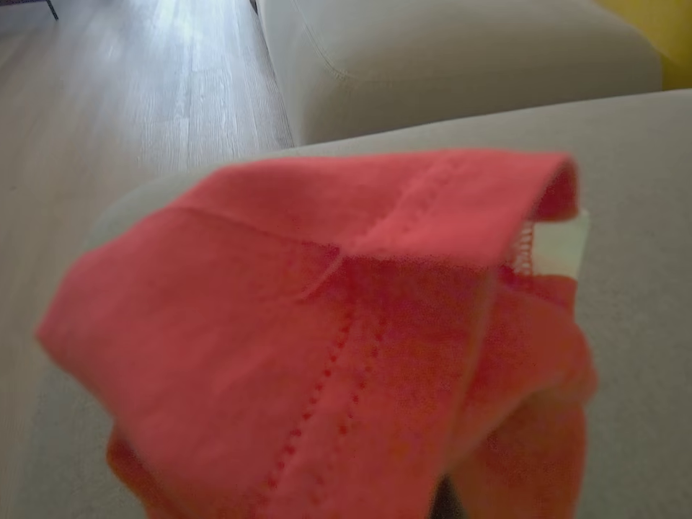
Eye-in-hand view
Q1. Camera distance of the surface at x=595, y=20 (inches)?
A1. 22.2 in.

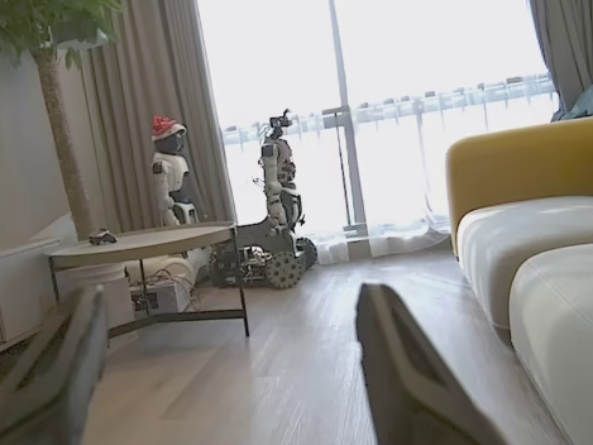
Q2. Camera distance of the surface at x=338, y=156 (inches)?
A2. 162.1 in.

